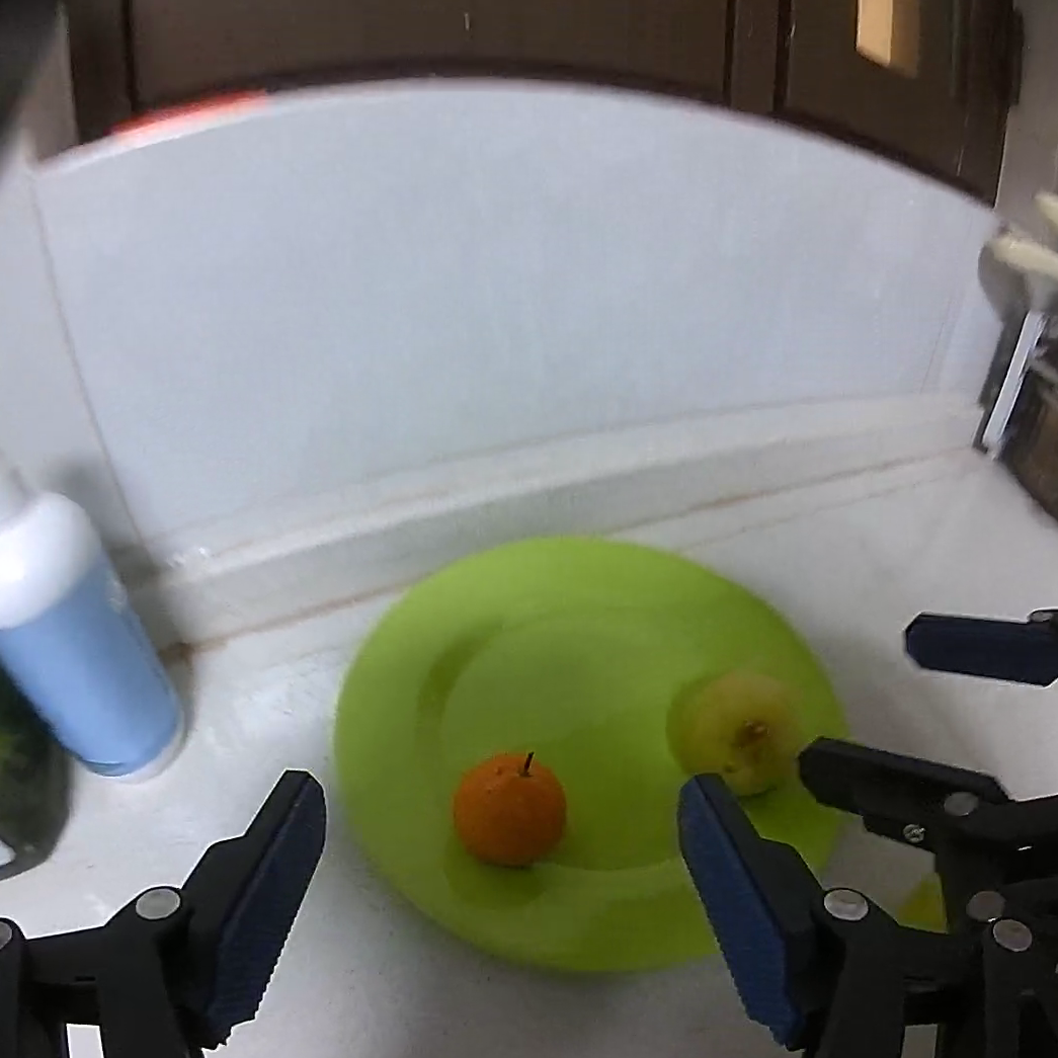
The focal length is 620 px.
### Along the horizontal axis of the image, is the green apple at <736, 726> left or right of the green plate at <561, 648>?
Right.

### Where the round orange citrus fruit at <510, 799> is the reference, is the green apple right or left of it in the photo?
Right.

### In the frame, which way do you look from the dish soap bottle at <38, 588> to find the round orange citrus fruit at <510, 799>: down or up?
Down.

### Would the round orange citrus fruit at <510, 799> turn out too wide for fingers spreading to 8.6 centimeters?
Nope.

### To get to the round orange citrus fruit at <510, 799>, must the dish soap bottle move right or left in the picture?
Right.

